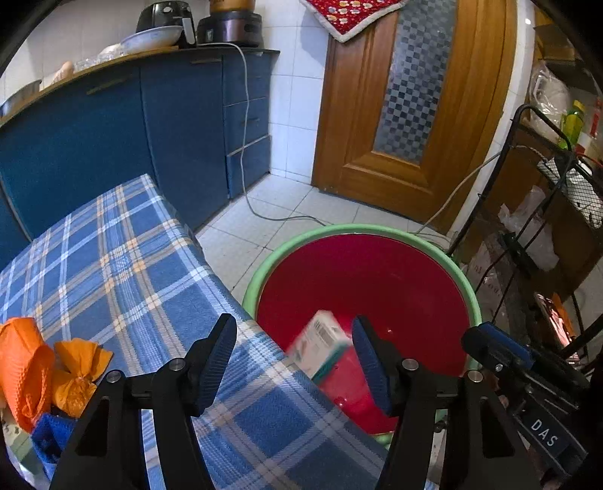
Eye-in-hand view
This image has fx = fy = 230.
<question>Okay, point column 384, row 360 versus point column 220, row 285: which one's closer to the camera?</question>
<answer>point column 384, row 360</answer>
<question>Okay, point column 218, row 216 versus point column 115, row 131: which one's closer to the camera?</question>
<answer>point column 115, row 131</answer>
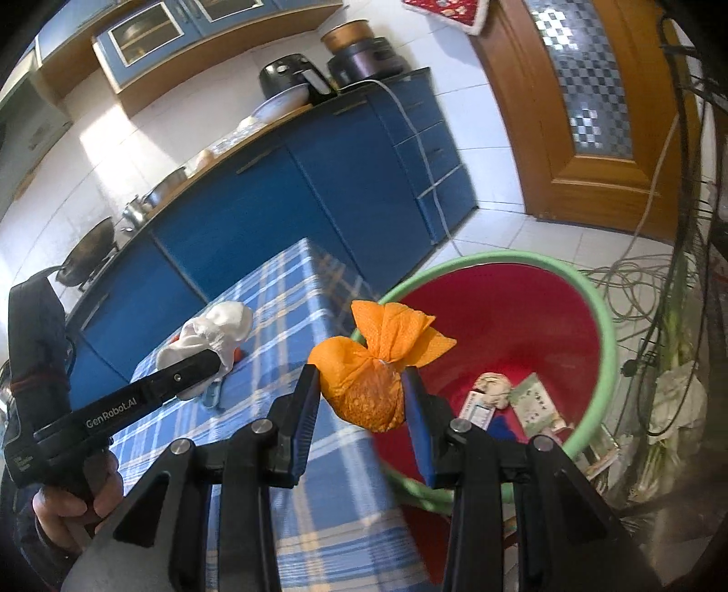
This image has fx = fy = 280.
<question>Okay, point column 239, row 257 versus point column 217, row 170: which one's closer to the camera?</question>
<answer>point column 217, row 170</answer>
<question>Okay, point column 356, row 500 versus point column 436, row 242: which one's closer to the camera?</question>
<answer>point column 356, row 500</answer>
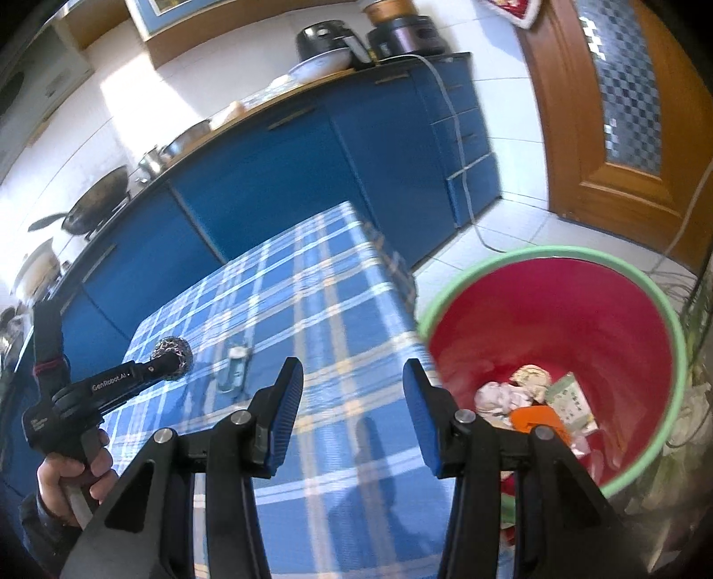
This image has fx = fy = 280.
<question>Okay, point column 268, row 154 versus point column 510, row 388: which one's closer to the camera?</question>
<answer>point column 510, row 388</answer>
<question>Okay, point column 138, row 373 versus point column 441, row 233: which one's closer to the camera?</question>
<answer>point column 138, row 373</answer>
